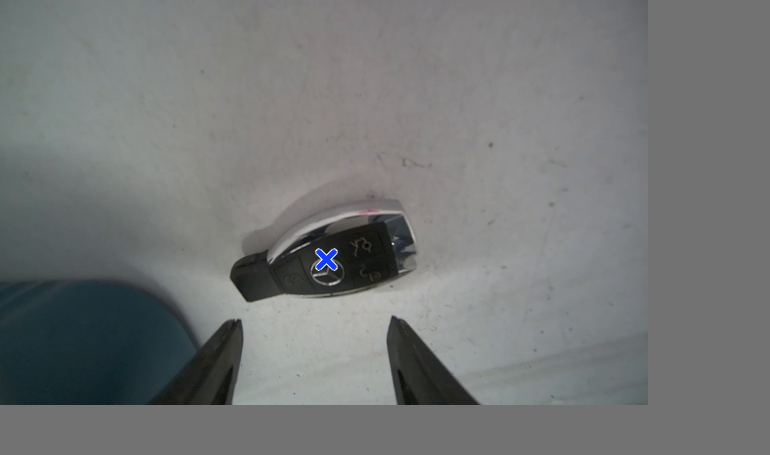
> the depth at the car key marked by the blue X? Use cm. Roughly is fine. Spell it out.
nine centimetres
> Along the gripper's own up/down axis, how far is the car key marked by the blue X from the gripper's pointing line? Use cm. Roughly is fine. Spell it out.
three centimetres up
